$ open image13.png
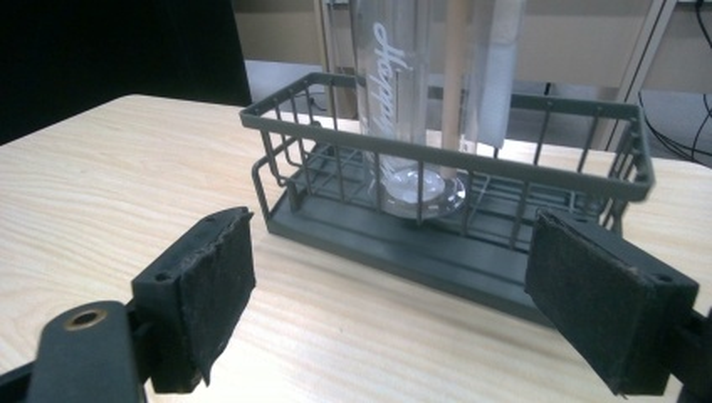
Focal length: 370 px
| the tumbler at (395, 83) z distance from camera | 19.0cm |
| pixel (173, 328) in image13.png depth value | 6.0cm |
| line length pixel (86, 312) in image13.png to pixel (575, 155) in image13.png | 41.2cm |
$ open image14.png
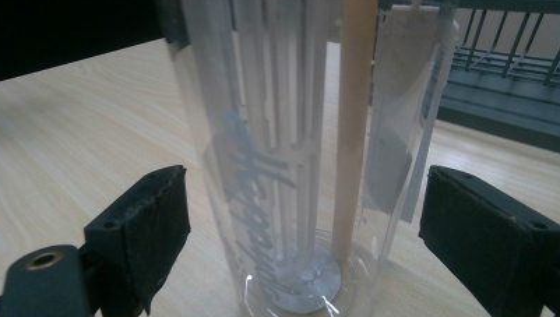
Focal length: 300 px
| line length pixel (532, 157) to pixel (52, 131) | 42.6cm |
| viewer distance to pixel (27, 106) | 35.9cm |
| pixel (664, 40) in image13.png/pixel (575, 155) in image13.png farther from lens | pixel (664, 40) in image13.png |
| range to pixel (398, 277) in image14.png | 15.2cm |
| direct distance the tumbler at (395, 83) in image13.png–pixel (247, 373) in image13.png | 17.8cm |
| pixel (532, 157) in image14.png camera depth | 22.1cm |
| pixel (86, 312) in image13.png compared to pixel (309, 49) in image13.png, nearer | pixel (86, 312) in image13.png |
